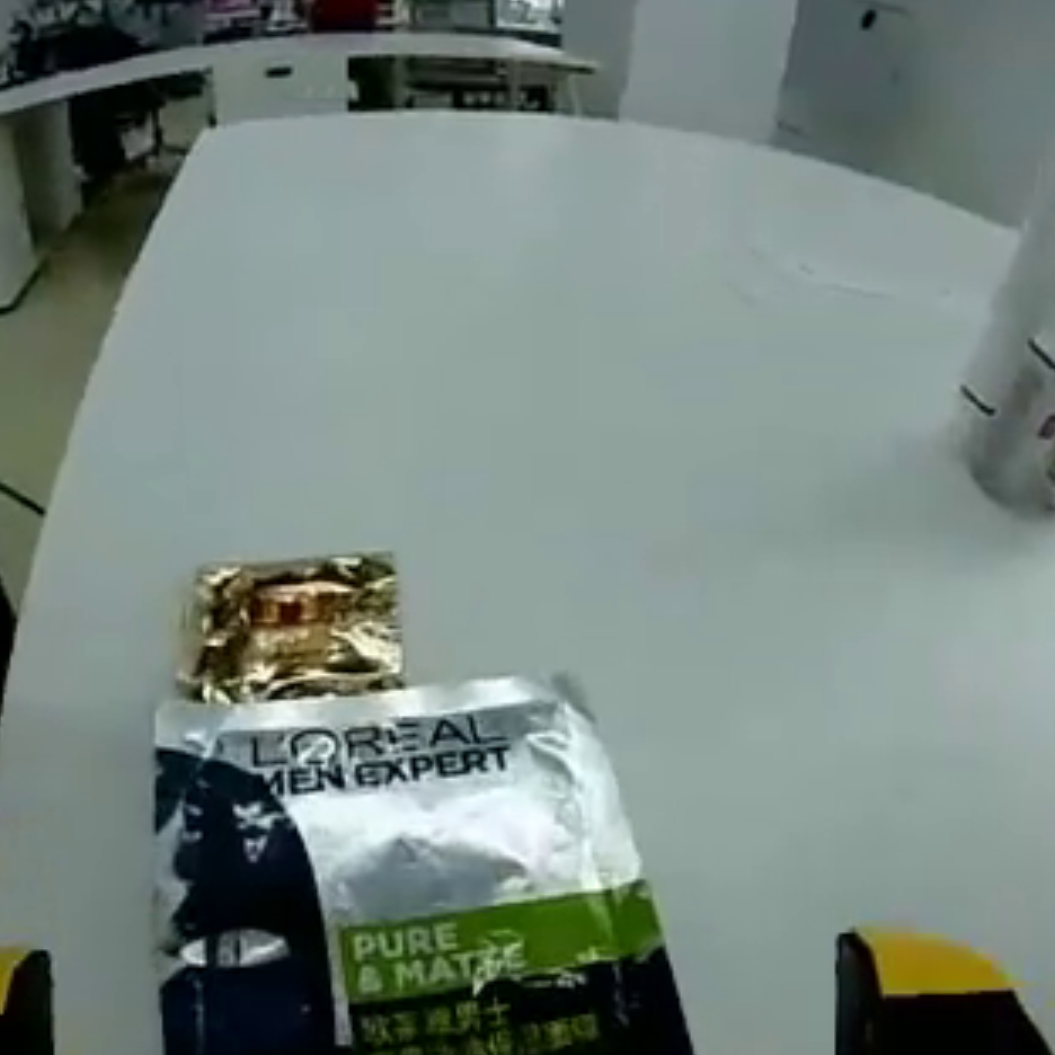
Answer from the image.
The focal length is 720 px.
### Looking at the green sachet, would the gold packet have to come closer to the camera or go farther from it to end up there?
closer

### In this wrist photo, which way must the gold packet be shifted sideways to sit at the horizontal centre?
right

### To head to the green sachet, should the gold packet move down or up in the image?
down

